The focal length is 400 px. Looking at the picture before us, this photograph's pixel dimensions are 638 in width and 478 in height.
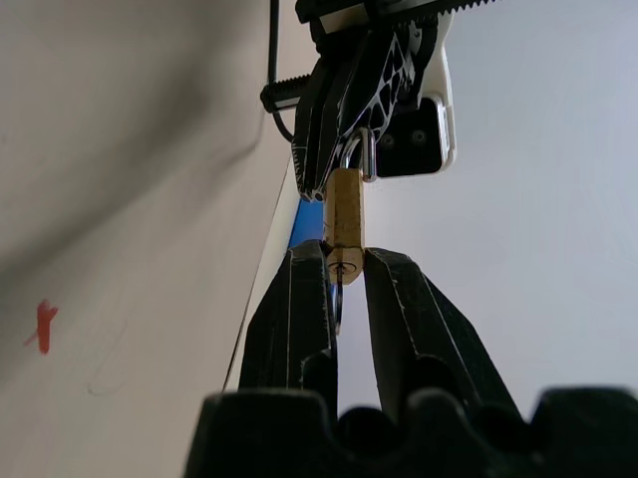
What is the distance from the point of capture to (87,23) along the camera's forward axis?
12.0 cm

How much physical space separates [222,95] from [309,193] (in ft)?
0.42

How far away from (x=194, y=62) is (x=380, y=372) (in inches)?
6.65

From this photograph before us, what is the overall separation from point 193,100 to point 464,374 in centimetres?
17.5

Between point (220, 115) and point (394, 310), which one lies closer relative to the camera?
point (394, 310)

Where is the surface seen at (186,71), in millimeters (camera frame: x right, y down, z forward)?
(-58, -77, 179)

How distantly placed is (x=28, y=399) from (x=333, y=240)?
0.337 feet

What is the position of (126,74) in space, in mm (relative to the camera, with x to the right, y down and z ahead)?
(-67, -58, 138)

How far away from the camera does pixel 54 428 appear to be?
0.13 m

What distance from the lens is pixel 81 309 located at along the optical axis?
132mm

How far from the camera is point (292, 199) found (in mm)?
491

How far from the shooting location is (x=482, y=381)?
0.06m

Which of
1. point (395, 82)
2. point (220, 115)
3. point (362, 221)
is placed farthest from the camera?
point (220, 115)

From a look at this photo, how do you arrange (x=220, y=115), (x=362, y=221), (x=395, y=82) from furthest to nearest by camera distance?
(x=220, y=115), (x=395, y=82), (x=362, y=221)

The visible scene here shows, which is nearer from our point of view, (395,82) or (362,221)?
(362,221)

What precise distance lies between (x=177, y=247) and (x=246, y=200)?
0.11 meters

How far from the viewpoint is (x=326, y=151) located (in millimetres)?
125

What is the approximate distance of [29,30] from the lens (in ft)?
0.34

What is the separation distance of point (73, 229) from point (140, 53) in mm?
70

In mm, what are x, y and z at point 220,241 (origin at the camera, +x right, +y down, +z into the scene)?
(-61, 2, 255)

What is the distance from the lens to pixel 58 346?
12.4 centimetres

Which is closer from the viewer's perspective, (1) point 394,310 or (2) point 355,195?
(1) point 394,310

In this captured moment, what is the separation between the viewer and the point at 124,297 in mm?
156
